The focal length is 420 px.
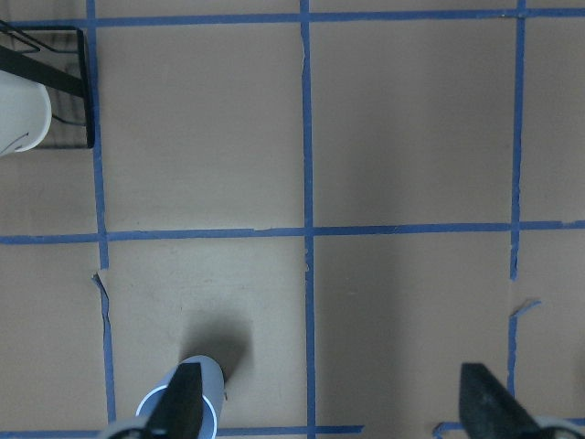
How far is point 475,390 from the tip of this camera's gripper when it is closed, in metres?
0.053

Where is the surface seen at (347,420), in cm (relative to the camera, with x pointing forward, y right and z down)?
(51.4, 6.2, 24.5)

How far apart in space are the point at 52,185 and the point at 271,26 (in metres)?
0.312

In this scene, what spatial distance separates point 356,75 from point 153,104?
0.235 metres

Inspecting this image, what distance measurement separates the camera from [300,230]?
1.627 feet

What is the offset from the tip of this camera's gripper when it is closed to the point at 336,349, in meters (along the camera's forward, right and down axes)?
(0.347, 0.036, 0.099)

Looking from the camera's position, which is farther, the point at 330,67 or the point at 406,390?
the point at 406,390

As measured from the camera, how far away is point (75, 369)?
1.671 ft

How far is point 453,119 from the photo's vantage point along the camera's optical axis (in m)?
0.485

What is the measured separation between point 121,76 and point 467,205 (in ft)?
1.395

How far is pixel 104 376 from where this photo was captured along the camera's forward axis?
1.674 feet

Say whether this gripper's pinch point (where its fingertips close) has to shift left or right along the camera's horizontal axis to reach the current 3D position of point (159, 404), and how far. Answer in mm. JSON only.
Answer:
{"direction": "left", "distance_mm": 50}

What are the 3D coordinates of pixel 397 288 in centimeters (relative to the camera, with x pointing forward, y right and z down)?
(50.1, 11.9, 8.3)

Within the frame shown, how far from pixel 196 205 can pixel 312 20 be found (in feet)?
0.812

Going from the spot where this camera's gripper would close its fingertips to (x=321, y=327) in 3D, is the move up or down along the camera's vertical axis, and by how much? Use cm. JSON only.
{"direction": "down", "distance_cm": 7.2}

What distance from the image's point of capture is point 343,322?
0.505 m

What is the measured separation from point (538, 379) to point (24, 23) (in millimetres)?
731

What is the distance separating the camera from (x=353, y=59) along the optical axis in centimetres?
48.0

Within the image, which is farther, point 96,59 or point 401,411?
point 401,411

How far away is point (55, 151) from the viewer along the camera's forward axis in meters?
0.488

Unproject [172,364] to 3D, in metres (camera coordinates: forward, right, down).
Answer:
(0.509, -0.150, 0.175)

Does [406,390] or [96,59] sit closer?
[96,59]

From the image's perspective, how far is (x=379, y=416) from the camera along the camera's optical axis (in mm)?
514

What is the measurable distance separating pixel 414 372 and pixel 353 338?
8.5 centimetres

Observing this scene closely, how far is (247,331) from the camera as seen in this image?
1.659ft
